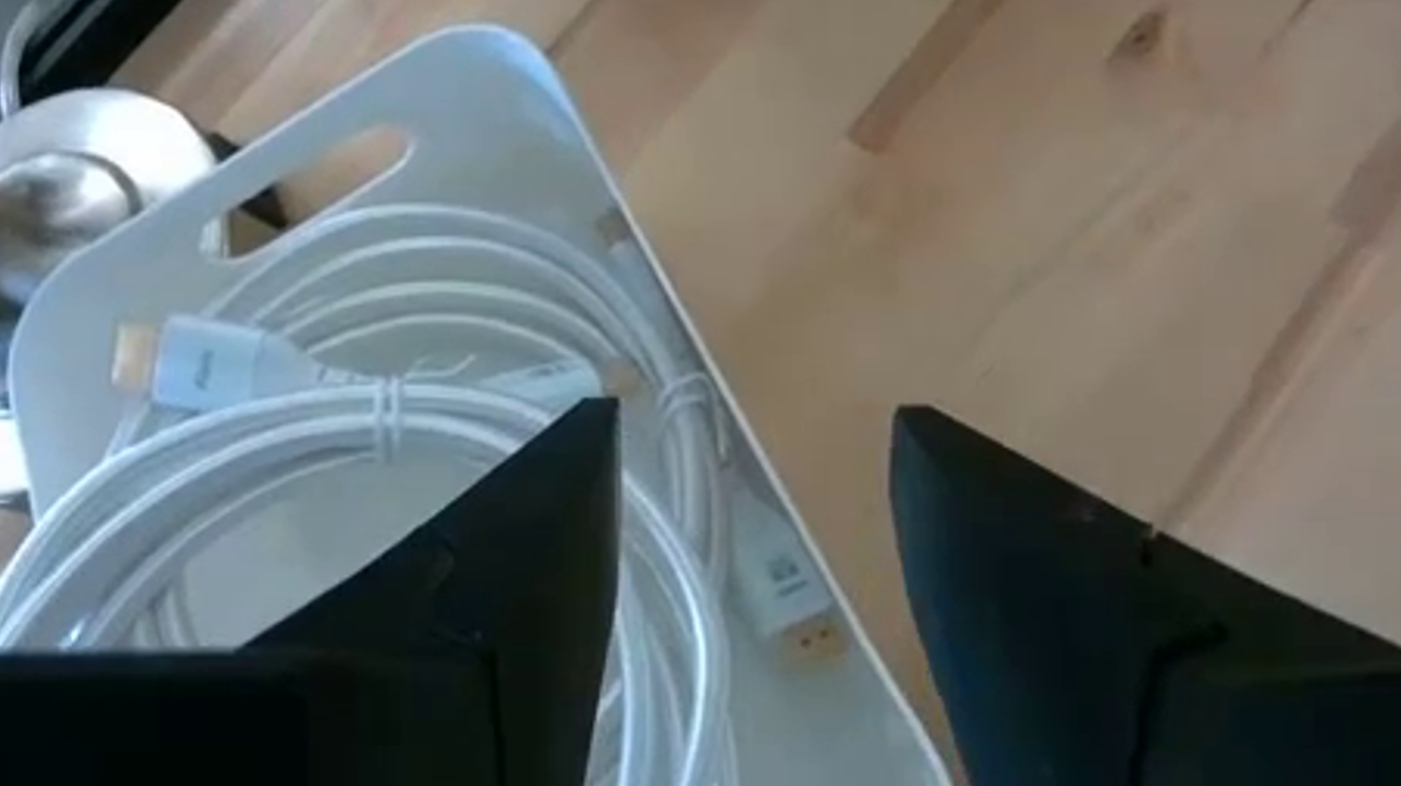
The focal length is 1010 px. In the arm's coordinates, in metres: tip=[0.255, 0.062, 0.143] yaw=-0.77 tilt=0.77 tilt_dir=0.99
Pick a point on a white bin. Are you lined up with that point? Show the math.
White bin: pixel (489, 94)
Where the gripper would land if lowered vertically: (817, 576)
Gap right in the picture ≈ -0.066 m
Gap up in the picture ≈ 0.103 m
Picture right, in the arm's axes = (cos(yaw), sin(yaw)) = (cos(-0.77), sin(-0.77)) = (0.718, -0.696)
Picture up, in the arm's axes = (-sin(yaw), cos(yaw)) = (0.696, 0.718)
Move = gap right * picture right + gap up * picture up = -0.066 * (0.718, -0.696) + 0.103 * (0.696, 0.718) = (0.024, 0.120) m
Target = tip + move = (0.255, 0.062) + (0.024, 0.120) = (0.279, 0.182) m
Distance to move = sqrt(0.024^2 + 0.120^2) = 0.122 m
Lined up (within 0.02 m)? 0.122 >= 0.02, so no
